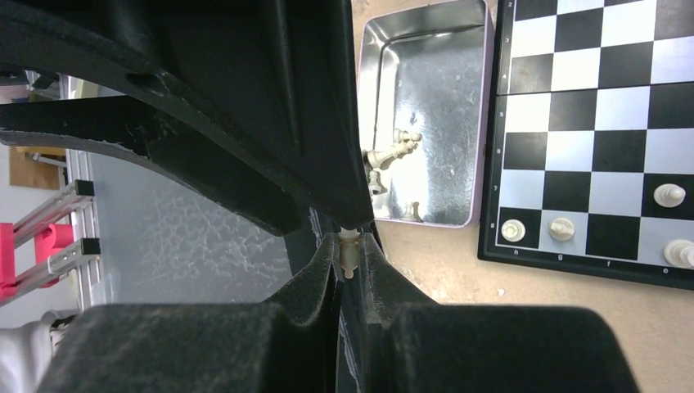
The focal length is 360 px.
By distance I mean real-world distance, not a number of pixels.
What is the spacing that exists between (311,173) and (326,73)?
3.3cm

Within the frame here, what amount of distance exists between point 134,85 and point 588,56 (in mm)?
312

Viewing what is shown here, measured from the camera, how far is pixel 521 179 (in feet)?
0.95

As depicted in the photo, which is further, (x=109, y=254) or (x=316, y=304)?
(x=109, y=254)

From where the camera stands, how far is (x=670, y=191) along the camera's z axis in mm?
239

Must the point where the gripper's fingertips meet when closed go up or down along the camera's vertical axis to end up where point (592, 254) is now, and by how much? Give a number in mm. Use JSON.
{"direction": "down", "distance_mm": 24}

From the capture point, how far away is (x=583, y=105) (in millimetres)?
272

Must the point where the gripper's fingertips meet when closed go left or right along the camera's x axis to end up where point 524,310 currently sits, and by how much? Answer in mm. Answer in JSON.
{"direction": "right", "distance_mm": 18}

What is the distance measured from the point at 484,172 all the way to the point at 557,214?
6.6 centimetres

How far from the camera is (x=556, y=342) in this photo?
3.1 cm

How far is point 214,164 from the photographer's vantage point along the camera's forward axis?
156 millimetres

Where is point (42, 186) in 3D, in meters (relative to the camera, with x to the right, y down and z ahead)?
(-2.070, -0.107, 2.333)

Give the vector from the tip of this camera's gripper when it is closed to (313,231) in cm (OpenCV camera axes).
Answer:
(-4.4, 1.7, 24.7)

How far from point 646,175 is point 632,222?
34mm

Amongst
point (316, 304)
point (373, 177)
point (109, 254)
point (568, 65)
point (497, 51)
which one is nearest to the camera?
point (316, 304)

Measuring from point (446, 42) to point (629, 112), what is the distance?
166mm

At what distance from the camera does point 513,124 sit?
0.30m

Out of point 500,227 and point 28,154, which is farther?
point 28,154

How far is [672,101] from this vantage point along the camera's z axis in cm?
24.6

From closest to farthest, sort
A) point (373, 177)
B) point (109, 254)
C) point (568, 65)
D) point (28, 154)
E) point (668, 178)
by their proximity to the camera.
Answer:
point (668, 178), point (568, 65), point (373, 177), point (109, 254), point (28, 154)

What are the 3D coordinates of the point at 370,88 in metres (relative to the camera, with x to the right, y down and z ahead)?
(0.018, -0.121, 0.375)

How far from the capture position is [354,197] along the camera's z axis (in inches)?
4.84

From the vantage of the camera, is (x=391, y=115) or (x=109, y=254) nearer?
(x=391, y=115)

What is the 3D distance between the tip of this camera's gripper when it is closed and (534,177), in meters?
0.20

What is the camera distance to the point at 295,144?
109 millimetres

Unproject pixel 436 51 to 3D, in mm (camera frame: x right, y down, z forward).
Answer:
(81, -148, 346)
